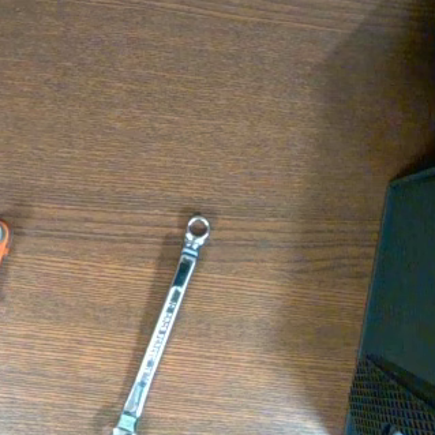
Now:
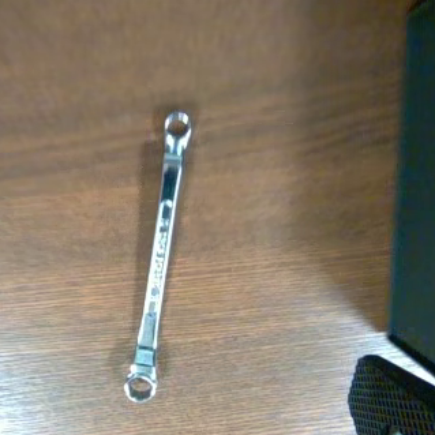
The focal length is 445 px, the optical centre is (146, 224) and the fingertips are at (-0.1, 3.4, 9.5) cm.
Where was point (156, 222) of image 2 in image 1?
[164, 303]
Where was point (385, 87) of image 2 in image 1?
[366, 233]
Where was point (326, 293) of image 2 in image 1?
[295, 397]
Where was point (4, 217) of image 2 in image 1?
[32, 269]
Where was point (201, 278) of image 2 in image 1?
[190, 360]
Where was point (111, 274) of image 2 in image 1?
[113, 340]
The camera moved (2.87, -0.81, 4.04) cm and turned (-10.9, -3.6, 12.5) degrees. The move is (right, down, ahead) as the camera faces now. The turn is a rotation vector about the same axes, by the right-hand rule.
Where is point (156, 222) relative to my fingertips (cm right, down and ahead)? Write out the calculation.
In image 1: (164, 303)
Lens distortion: small
Corrected for the turn = (164, 303) rotated by (10.9, 3.6, -12.5) degrees = (199, 210)
Disparity in x = 199 - 156 = 43 px
Pixels from centre = 199 - 146 = 53 px
Depth = (focal length * move right - pixels from centre * move ahead) / disparity = (445 * 2.87 - 53 * 4.04) / 43 = (1277.15 - 214.12) / 43 = 1063.03 / 43 = 24.7 cm
Right of the camera = (x - centre x) * depth / focal length = (156 - 146) * 24.7 / 445 = 0.6 cm
Down from the camera = (y - centre y) * depth / focal length = (222 - 224) * 24.7 / 445 = -0.1 cm
From the fingertips = (right, down, depth) - fingertips = (0.6, -0.1, 24.7) - (-0.1, 3.4, 9.5) = (0.7, -3.5, 15.2) cm
Would the fingertips close on that exact spot? no
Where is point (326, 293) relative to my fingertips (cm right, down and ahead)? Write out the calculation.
In image 1: (295, 397)
Lens distortion: small
Corrected for the turn = (295, 397) rotated by (10.9, 3.6, -12.5) degrees = (343, 271)
Disparity in y = 271 - 293 = -22 px
Pixels from centre = 271 - 224 = 47 px
Depth = (focal length * move down - pixels from centre * move ahead) / disparity = (445 * (-0.81) - 47 * 4.04) / (-22) = (-360.45 - 189.88) / (-22) = -550.33 / (-22) = 25.0 cm
Right of the camera = (x - centre x) * depth / focal length = (326 - 146) * 25.0 / 445 = 10.1 cm
Down from the camera = (y - centre y) * depth / focal length = (293 - 224) * 25.0 / 445 = 3.9 cm
From the fingertips = (right, down, depth) - fingertips = (10.1, 3.9, 25.0) - (-0.1, 3.4, 9.5) = (10.2, 0.5, 15.5) cm
Would the fingertips close on that exact spot? no
